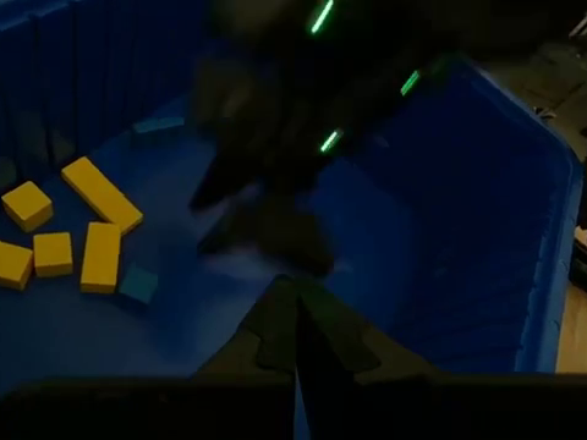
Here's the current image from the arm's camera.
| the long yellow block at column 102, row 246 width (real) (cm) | 2.9 |
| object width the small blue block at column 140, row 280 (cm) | 3.0 |
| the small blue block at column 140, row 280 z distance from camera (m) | 0.363 |
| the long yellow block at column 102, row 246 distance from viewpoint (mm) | 355 |
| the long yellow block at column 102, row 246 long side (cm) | 6.2 |
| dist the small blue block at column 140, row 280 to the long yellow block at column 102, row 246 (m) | 0.046 |
